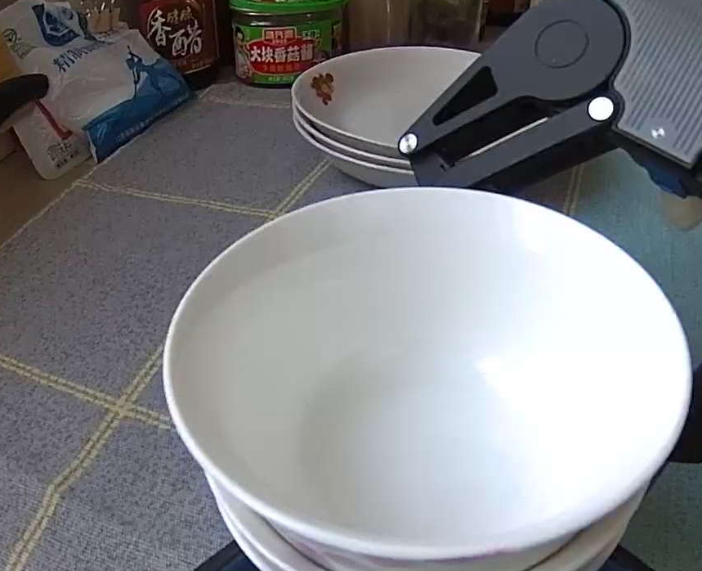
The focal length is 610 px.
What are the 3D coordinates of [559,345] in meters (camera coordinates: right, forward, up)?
(0.053, 0.148, -0.014)

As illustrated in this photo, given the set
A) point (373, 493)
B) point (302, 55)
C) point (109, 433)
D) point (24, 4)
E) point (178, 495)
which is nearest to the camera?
point (373, 493)

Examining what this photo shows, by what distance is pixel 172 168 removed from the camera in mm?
405

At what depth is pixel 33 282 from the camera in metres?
0.317

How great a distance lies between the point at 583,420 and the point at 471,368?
36mm

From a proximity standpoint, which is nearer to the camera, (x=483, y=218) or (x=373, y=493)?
(x=373, y=493)

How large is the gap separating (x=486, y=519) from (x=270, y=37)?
458 millimetres

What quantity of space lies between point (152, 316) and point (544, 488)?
0.216m

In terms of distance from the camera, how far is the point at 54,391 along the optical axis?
252 millimetres

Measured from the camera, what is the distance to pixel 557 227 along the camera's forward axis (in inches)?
5.90

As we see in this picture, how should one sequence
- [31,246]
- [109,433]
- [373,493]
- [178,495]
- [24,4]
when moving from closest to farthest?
[373,493] < [178,495] < [109,433] < [31,246] < [24,4]

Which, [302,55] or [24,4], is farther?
[302,55]

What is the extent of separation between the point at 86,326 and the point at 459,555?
0.831 ft

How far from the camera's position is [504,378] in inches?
6.12

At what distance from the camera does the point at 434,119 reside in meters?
0.202

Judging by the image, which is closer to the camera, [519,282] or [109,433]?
[519,282]

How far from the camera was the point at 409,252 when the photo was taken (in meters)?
0.164

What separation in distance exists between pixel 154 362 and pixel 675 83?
9.08 inches

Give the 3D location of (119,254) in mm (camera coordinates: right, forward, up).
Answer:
(-131, 331, 22)

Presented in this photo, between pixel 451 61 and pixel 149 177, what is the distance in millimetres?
236

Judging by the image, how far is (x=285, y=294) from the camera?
0.154 m

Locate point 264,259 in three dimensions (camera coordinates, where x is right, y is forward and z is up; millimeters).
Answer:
(-21, 150, 7)

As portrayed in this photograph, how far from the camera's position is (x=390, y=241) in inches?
6.45
